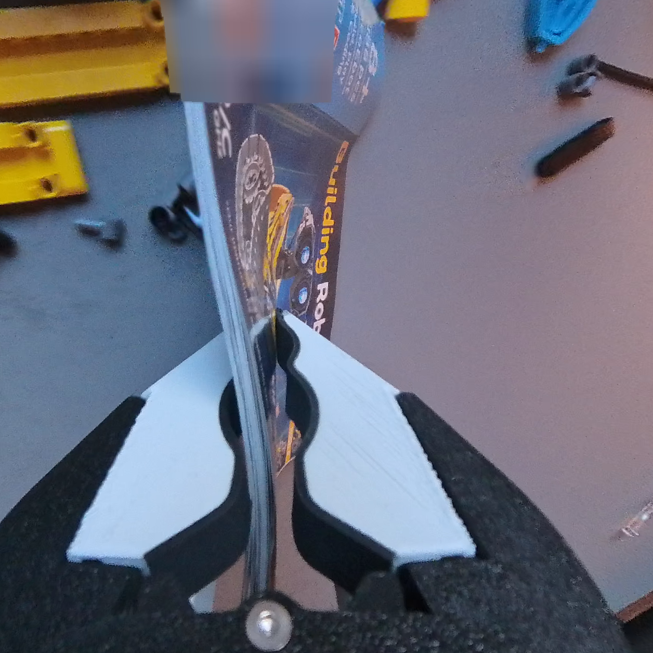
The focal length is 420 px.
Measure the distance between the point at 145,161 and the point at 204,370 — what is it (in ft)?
0.326

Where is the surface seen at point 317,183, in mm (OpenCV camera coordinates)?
(-5, -50, 155)

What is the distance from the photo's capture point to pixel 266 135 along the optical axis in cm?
10.7

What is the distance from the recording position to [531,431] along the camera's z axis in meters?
0.284

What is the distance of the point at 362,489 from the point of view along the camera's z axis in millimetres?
74

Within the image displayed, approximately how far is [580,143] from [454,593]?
0.732 ft

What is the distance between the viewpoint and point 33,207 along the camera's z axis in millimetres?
144

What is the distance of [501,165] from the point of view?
0.709 ft

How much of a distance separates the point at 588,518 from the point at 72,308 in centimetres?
38.4

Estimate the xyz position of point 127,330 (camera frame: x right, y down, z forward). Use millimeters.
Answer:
(-87, 2, 169)

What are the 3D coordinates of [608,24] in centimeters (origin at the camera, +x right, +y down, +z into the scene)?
(12.0, -13.1, 21.5)

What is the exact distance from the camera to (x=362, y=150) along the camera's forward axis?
0.187 metres

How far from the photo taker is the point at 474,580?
6.2 cm

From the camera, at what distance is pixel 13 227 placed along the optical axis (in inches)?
5.64

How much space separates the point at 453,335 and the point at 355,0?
0.154 meters

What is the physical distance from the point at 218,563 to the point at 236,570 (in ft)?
0.638

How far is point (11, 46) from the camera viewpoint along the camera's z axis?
12.7 cm
